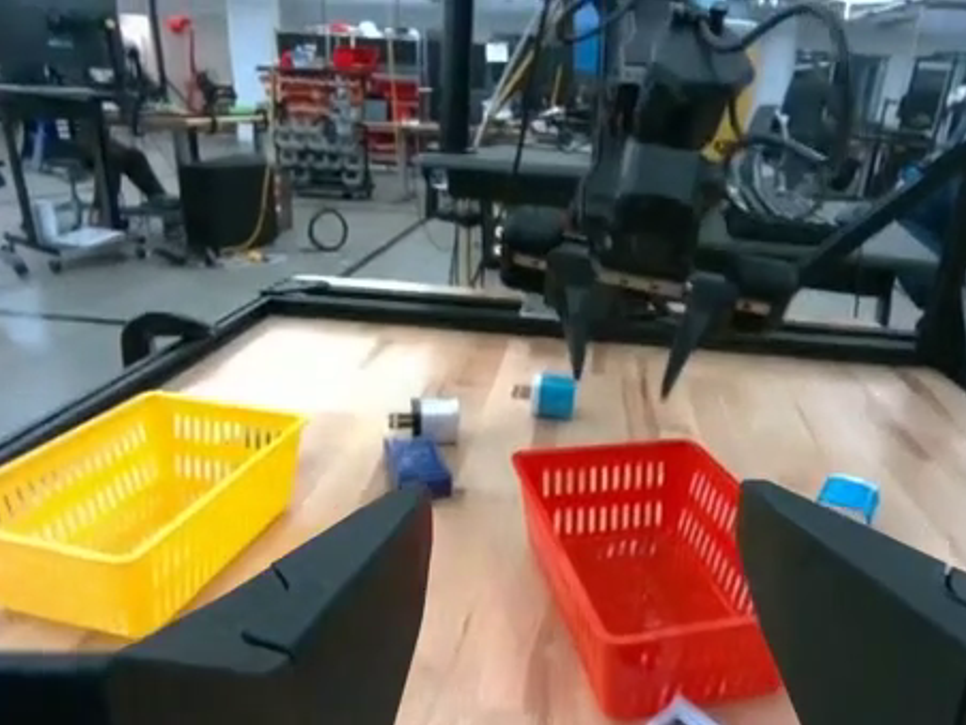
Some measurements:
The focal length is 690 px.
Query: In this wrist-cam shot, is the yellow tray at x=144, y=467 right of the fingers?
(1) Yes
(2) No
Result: (2)
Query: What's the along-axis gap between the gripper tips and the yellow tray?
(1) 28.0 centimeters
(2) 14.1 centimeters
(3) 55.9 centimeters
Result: (1)
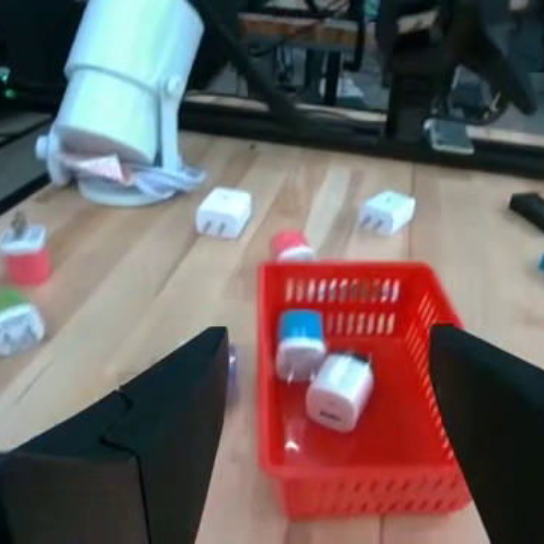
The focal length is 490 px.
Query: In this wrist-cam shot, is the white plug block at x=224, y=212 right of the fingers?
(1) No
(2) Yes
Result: (1)
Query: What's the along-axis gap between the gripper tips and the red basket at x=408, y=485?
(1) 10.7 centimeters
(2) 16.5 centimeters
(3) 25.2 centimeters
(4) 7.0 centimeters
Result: (4)
